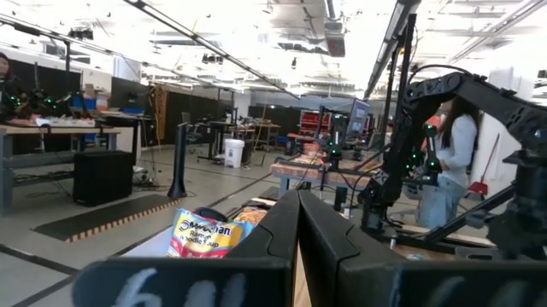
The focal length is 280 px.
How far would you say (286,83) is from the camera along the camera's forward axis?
18.347 ft

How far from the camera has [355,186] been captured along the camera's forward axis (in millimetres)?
1710

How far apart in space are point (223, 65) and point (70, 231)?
409.9 centimetres

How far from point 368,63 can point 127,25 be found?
459.1 cm

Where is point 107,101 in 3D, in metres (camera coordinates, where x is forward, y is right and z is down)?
(3.808, -2.328, -0.762)

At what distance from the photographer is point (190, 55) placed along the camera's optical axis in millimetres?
5463

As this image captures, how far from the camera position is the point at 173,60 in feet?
17.908

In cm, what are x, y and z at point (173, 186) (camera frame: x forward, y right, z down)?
(367.6, -134.7, 40.6)

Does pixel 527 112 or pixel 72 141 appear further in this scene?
pixel 72 141

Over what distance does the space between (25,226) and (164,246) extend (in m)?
2.856

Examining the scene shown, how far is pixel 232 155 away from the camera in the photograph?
5746mm

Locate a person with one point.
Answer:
(449, 162)

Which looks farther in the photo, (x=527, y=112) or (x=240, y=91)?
(x=240, y=91)

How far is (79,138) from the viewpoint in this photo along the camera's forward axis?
3.406 meters

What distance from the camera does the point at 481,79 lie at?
51.9cm

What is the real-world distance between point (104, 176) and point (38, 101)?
1046mm

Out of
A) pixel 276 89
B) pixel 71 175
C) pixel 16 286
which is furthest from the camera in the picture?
pixel 276 89

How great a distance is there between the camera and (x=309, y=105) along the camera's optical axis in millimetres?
5678
